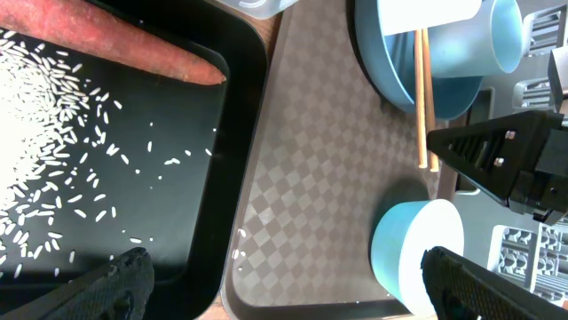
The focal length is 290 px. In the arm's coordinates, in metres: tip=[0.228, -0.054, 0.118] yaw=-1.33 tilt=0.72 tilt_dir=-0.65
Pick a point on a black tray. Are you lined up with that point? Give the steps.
Black tray: pixel (188, 108)
Where the gripper would land if it went straight down: (182, 205)
Gap right in the picture ≈ 0.004 m
Gap up in the picture ≈ 0.066 m
Picture right, in the arm's axes = (cos(yaw), sin(yaw)) = (cos(-1.33), sin(-1.33)) = (0.238, -0.971)
Picture up, in the arm's axes = (-sin(yaw), cos(yaw)) = (0.971, 0.238)
Move = gap right × picture right + gap up × picture up = 0.004 × (0.238, -0.971) + 0.066 × (0.971, 0.238) = (0.065, 0.012) m
New position = tip + move = (0.228, -0.054) + (0.065, 0.012) = (0.293, -0.042) m
Length of the move = √(0.065² + 0.012²) = 0.066 m
Lined up (within 0.02 m)? 0.066 ≥ 0.02, so no
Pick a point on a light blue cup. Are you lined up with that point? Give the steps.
Light blue cup: pixel (419, 226)
Where the gripper would land if it went straight down: (182, 205)
Gap right in the picture ≈ 0.207 m
Gap up in the picture ≈ -0.032 m
Picture right, in the arm's axes = (cos(yaw), sin(yaw)) = (cos(-1.33), sin(-1.33)) = (0.238, -0.971)
Picture up, in the arm's axes = (-sin(yaw), cos(yaw)) = (0.971, 0.238)
Move = gap right × picture right + gap up × picture up = 0.207 × (0.238, -0.971) + (-0.032) × (0.971, 0.238) = (0.018, -0.209) m
New position = tip + move = (0.228, -0.054) + (0.018, -0.209) = (0.246, -0.263) m
Length of the move = √(0.018² + (-0.209)²) = 0.210 m
Lined up (within 0.02 m)? 0.210 ≥ 0.02, so no
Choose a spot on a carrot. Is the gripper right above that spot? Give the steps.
Carrot: pixel (72, 23)
Where the gripper would land if it went straight down: (182, 205)
Gap right in the picture ≈ -0.059 m
Gap up in the picture ≈ 0.099 m
Picture right, in the arm's axes = (cos(yaw), sin(yaw)) = (cos(-1.33), sin(-1.33)) = (0.238, -0.971)
Picture up, in the arm's axes = (-sin(yaw), cos(yaw)) = (0.971, 0.238)
Move = gap right × picture right + gap up × picture up = -0.059 × (0.238, -0.971) + 0.099 × (0.971, 0.238) = (0.082, 0.081) m
New position = tip + move = (0.228, -0.054) + (0.082, 0.081) = (0.310, 0.027) m
Length of the move = √(0.082² + 0.081²) = 0.115 m
Lined up (within 0.02 m)? 0.115 ≥ 0.02, so no
